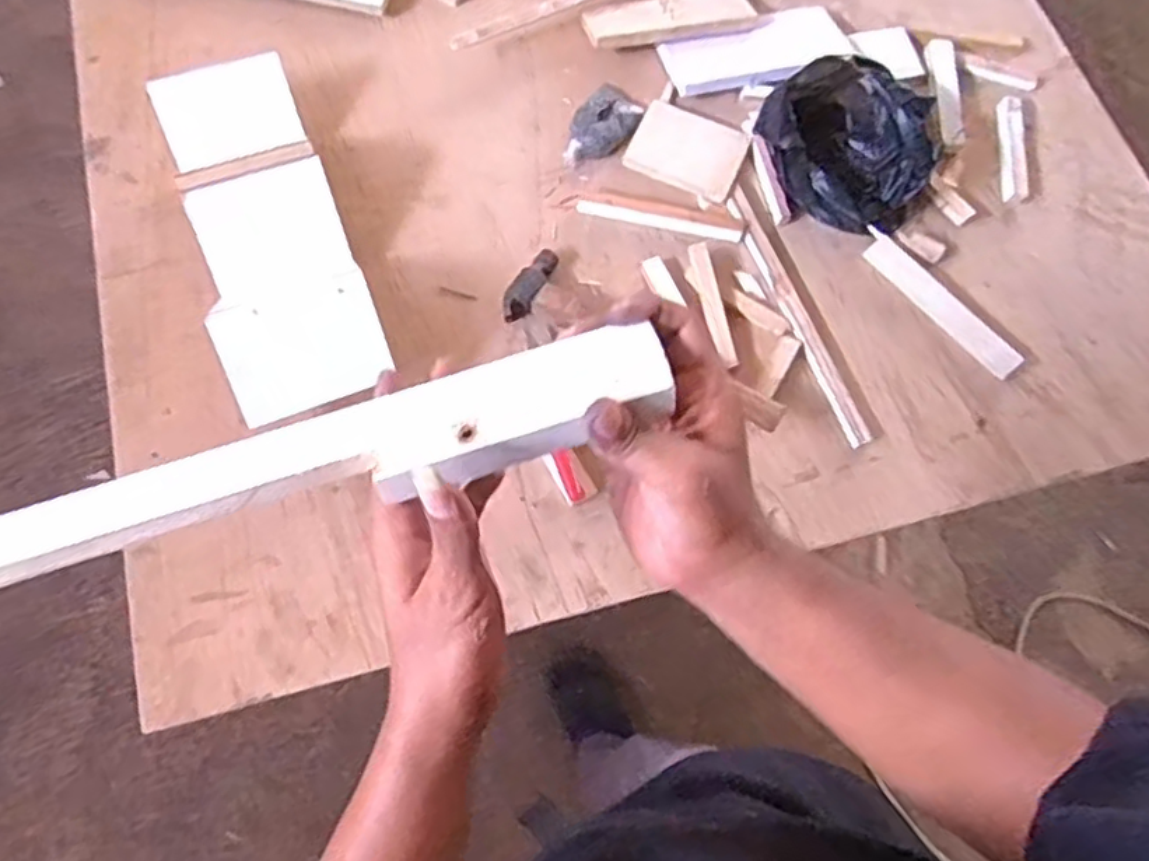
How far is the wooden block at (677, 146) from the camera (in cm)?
95.7
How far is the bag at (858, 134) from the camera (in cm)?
91.6
